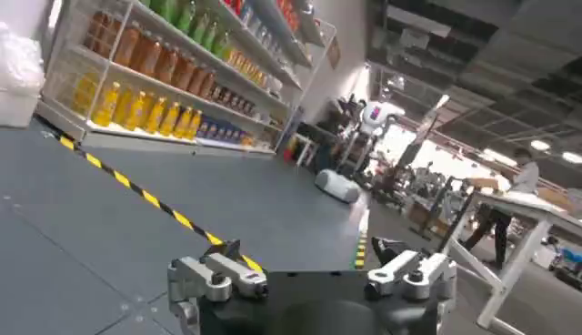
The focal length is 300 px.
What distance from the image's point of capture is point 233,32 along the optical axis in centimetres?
231.5

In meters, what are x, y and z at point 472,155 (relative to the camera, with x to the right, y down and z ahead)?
(4.187, -0.378, 6.861)

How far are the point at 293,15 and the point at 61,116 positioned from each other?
2412mm

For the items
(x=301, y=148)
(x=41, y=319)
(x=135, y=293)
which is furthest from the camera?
(x=301, y=148)

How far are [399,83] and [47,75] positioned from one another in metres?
7.01

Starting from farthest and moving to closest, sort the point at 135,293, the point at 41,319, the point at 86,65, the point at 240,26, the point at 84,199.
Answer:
1. the point at 240,26
2. the point at 86,65
3. the point at 84,199
4. the point at 135,293
5. the point at 41,319

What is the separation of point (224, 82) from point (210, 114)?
323mm

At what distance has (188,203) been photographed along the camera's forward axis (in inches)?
57.00

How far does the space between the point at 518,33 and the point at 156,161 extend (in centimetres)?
494.2

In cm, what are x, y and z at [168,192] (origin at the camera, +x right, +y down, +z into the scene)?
(-61.1, 10.3, 144.9)

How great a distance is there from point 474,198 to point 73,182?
2.85 metres

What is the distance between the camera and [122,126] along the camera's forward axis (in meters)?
1.70

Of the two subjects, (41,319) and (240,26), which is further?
(240,26)

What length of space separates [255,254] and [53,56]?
142.2 cm

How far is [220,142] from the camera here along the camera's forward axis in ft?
9.44

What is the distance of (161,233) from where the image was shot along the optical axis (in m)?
1.07

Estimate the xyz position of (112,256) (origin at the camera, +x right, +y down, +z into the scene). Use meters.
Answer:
(-0.513, 0.240, 0.831)

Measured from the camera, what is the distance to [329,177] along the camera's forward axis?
12.858ft

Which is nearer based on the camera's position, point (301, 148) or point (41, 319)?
point (41, 319)

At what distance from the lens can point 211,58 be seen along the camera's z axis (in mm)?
2074

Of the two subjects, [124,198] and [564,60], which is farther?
[564,60]

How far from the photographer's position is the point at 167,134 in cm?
202.4

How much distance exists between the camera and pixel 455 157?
6.95 metres
